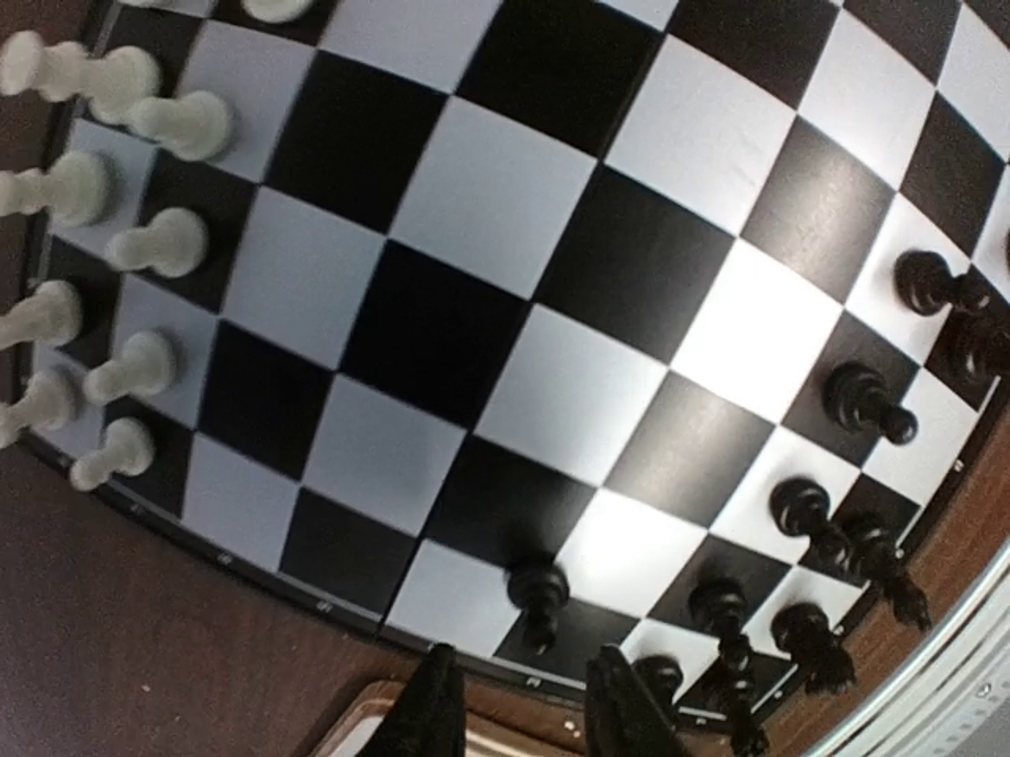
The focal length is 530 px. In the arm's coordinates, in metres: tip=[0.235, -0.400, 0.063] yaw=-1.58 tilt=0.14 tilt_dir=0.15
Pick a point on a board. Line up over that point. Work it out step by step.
Board: at (538, 279)
Spot straight below the gripper: (527, 579)
Error right in the picture ≈ 0.001 m
Error up in the picture ≈ 0.069 m
Picture right, in the arm's axes = (cos(yaw), sin(yaw)) = (cos(-1.58), sin(-1.58)) = (-0.009, -1.000)
Picture up, in the arm's axes = (-sin(yaw), cos(yaw)) = (1.000, -0.009)
Move = error right × picture right + error up × picture up = 0.001 × (-0.009, -1.000) + 0.069 × (1.000, -0.009) = (0.069, -0.002) m
Goal = tip + move = (0.235, -0.400) + (0.069, -0.002) = (0.304, -0.402) m
Length of the move = √(0.069² + (-0.002)²) = 0.069 m
Lined up before moving (within 0.02 m)? 0.069 ≥ 0.02, so no
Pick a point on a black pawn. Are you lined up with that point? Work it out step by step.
Black pawn: at (857, 402)
Spot straight below the gripper: (527, 579)
Error right in the picture ≈ 0.075 m
Error up in the picture ≈ 0.046 m
Picture right, in the arm's axes = (cos(yaw), sin(yaw)) = (cos(-1.58), sin(-1.58)) = (-0.009, -1.000)
Picture up, in the arm's axes = (-sin(yaw), cos(yaw)) = (1.000, -0.009)
Move = error right × picture right + error up × picture up = 0.075 × (-0.009, -1.000) + 0.046 × (1.000, -0.009) = (0.045, -0.075) m
Goal = tip + move = (0.235, -0.400) + (0.045, -0.075) = (0.280, -0.475) m
Length of the move = √(0.045² + (-0.075)²) = 0.087 m
Lined up (within 0.02 m)? 0.087 ≥ 0.02, so no
